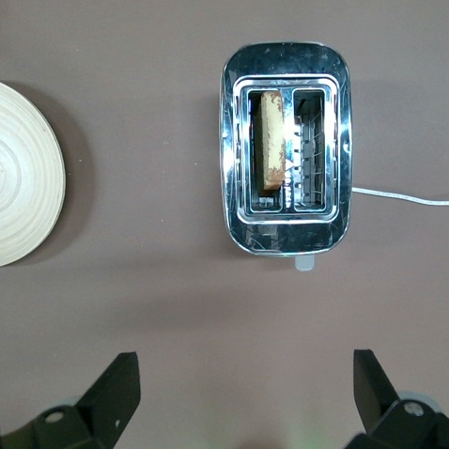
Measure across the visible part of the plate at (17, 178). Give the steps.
Physical size ≈ 25.9 cm
Edge pixels: (16, 92), (16, 259)
Size in the image = 259 - 92 = 167 px
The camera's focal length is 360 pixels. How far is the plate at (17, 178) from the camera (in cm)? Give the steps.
Depth = focal length × physical size / size in the image = 360 × 25.9 / 167 = 55.8 cm
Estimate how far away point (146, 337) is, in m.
0.628
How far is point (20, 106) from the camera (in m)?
0.546
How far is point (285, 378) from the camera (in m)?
0.640
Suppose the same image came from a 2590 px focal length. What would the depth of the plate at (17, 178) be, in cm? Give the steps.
Depth = focal length × physical size / size in the image = 2590 × 25.9 / 167 = 401.7 cm
